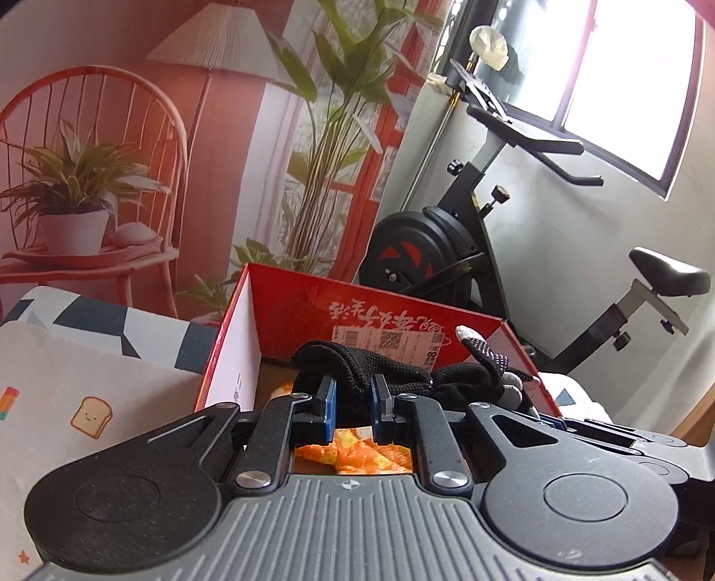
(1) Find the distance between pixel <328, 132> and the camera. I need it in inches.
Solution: 25.0 inches.
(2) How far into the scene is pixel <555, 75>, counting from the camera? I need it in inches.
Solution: 37.1 inches.
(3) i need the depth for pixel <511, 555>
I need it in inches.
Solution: 1.5 inches.
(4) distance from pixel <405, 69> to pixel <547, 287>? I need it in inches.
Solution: 32.9 inches.
